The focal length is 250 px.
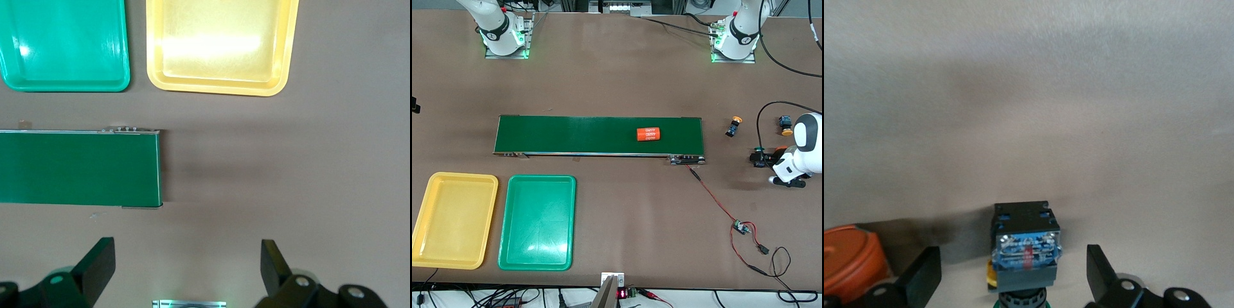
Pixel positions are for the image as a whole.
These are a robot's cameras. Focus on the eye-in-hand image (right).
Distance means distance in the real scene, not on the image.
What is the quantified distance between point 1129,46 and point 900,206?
0.479ft

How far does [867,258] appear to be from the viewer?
117 millimetres

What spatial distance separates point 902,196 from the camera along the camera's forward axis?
13.2cm

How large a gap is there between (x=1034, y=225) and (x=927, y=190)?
6.0 centimetres

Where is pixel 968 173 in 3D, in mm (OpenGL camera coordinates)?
(-34, -9, -134)

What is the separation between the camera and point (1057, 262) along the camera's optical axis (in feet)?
0.558

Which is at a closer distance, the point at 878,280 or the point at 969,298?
the point at 878,280

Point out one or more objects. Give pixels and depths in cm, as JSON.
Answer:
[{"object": "orange cylinder", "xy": [849, 259], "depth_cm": 11.4}, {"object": "green-capped button", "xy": [1026, 247], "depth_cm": 12.6}]

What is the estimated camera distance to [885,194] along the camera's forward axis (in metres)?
0.130

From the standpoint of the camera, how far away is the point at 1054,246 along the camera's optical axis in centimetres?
13.0

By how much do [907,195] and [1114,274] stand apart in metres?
0.112

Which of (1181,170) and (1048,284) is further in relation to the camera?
(1181,170)

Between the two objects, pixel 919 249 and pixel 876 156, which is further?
pixel 919 249

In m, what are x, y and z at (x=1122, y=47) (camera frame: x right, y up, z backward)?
(0.045, 0.054, -0.123)

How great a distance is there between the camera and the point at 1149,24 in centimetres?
12.1

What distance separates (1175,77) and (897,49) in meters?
0.139

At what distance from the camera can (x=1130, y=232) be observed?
171mm

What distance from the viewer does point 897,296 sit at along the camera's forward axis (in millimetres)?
101
